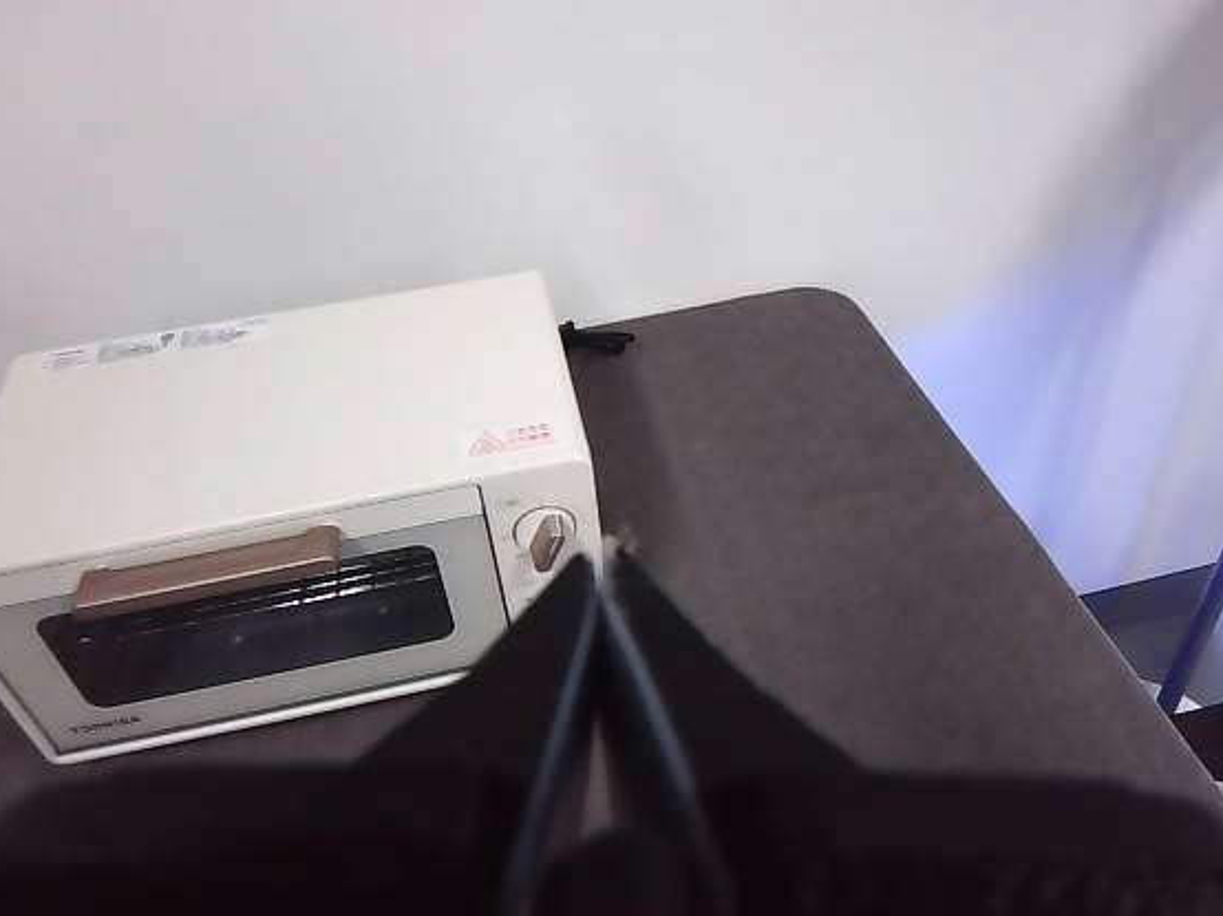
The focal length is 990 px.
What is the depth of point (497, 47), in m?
0.81
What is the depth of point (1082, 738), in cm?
62.6
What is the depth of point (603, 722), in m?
0.12
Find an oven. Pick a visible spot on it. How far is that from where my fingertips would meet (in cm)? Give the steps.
Where the fingertips would meet: at (606, 575), depth ≈ 13.4 cm
Oven: at (281, 422), depth ≈ 59.3 cm
Forward = object depth - fingertip depth = 59.3 - 13.4 = 45.9 cm
Right of the fingertips ≈ -19.4 cm
Down from the fingertips ≈ -0.2 cm
Straight-line distance = √(forward² + right² + down²) = √(45.9² + (-19.4)² + (-0.2)²) = 49.8 cm
